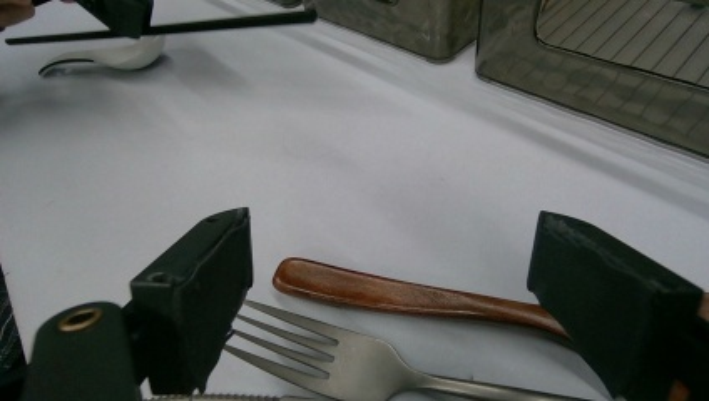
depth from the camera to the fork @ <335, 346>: 0.134 meters
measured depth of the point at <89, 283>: 0.174 meters
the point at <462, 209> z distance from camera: 0.163 meters
